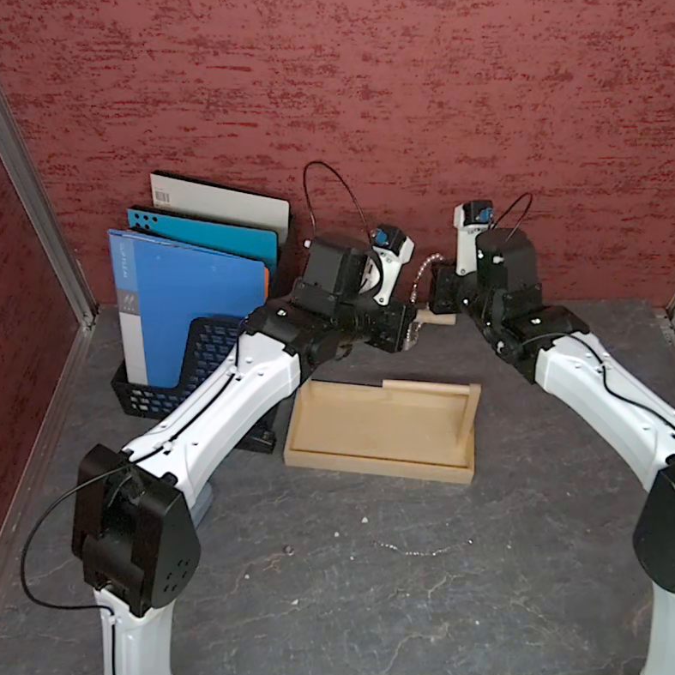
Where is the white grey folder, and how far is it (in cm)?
(171, 193), 101.1 cm
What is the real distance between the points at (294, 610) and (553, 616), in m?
0.361
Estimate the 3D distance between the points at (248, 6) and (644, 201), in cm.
71.8
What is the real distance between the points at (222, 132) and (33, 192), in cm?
34.4
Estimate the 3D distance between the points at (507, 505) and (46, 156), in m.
0.930
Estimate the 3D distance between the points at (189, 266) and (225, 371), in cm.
37.4
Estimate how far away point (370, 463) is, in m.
1.003
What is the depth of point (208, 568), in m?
0.897
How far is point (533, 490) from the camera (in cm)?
98.4
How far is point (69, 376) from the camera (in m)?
1.195
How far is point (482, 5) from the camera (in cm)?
82.7
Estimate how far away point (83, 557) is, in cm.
52.8
